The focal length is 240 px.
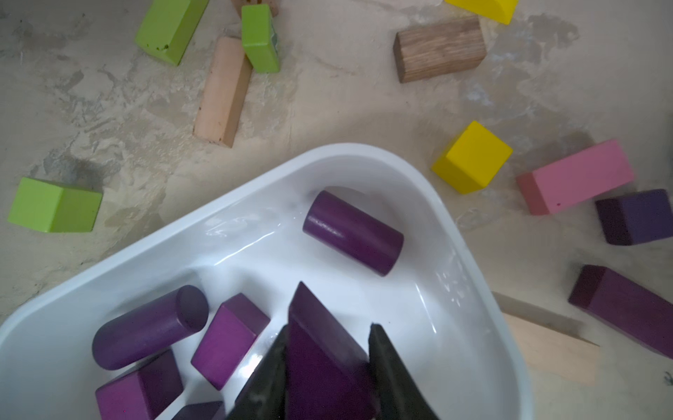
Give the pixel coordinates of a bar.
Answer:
(622, 305)

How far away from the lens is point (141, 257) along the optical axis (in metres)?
0.123

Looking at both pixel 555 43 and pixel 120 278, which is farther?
pixel 555 43

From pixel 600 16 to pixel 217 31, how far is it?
1.007 feet

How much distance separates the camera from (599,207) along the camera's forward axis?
16.9 cm

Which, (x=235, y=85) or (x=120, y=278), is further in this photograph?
(x=235, y=85)

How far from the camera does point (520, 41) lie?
7.31 inches

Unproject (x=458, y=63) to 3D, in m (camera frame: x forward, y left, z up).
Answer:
(0.176, -0.094, 0.100)

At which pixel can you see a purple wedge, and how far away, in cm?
(316, 359), 8.2 cm

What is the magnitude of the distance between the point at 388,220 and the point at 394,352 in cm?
10.5

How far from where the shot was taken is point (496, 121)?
0.181m

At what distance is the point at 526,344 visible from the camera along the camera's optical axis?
15.3cm

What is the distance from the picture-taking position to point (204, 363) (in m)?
0.155

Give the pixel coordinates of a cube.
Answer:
(636,216)

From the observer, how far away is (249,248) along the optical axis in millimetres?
181

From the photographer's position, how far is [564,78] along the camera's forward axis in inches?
7.14

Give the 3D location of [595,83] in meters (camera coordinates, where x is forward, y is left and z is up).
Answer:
(0.180, -0.200, 0.089)

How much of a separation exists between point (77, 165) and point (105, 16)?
0.125 meters

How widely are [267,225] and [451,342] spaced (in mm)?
153

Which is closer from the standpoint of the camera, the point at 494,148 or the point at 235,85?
the point at 494,148
